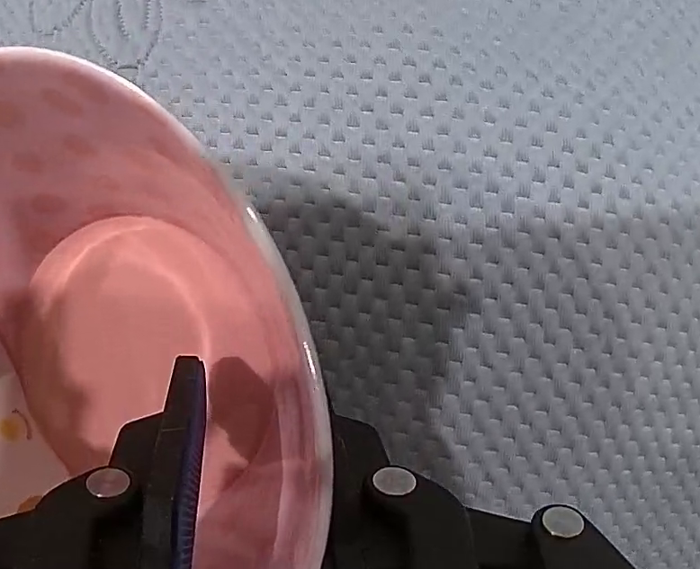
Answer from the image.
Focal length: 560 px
Input: Range to the mat near (543, 138)?
Output: Depth: 12.9 cm.
Input: What's the length of the vector from the bowl near (67, 228) to the mat near (543, 138)?
Output: Approximately 12.9 cm.
Input: From the camera's point of view, is the bowl near (67, 228) more than 9.4 cm away?
Output: yes
Input: What is the depth value of the spot at pixel (547, 161)?
Output: Roughly 12.9 cm from the viewpoint.
Input: How far off is the spot at pixel (66, 267) from whoever took this picture?
Output: The depth is 14.3 cm.
Input: What is the distance between the camera and the spot at pixel (384, 151)?
Output: About 13.5 cm from the camera.
